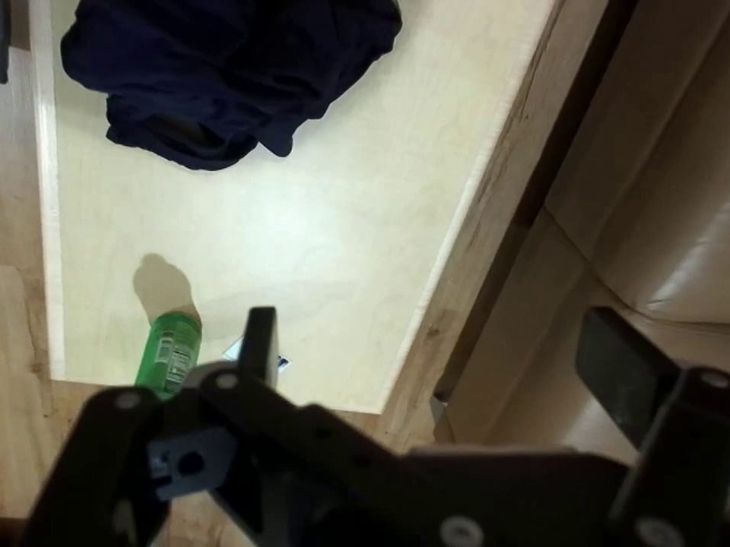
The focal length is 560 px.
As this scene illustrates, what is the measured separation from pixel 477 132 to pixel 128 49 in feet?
1.242

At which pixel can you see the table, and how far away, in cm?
(293,220), 67.5 cm

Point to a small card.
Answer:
[233,349]

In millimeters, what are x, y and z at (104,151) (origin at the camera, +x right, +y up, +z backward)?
(-285, 134, -593)

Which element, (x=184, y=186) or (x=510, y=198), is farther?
(x=510, y=198)

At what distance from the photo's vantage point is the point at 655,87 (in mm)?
860

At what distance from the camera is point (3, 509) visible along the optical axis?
164.8cm

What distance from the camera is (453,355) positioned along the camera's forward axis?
4.944 ft

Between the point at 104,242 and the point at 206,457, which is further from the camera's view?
the point at 104,242

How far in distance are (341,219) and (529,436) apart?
63.2cm

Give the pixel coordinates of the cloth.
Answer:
[233,68]

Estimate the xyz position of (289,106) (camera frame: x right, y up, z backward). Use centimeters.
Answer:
(-6.5, 14.3, -47.6)

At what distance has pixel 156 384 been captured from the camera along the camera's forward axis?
62.2 centimetres

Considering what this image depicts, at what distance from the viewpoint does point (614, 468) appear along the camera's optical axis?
9.6 cm

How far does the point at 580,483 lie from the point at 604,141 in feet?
3.239

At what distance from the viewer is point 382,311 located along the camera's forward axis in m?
0.776

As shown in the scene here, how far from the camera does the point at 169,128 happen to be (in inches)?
22.67

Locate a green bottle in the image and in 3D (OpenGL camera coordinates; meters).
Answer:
[170,352], at (-0.237, -0.097, -0.665)

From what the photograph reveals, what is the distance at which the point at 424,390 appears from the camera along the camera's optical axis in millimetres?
1585

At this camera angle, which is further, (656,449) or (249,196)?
(249,196)

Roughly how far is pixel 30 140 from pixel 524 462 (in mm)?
1176
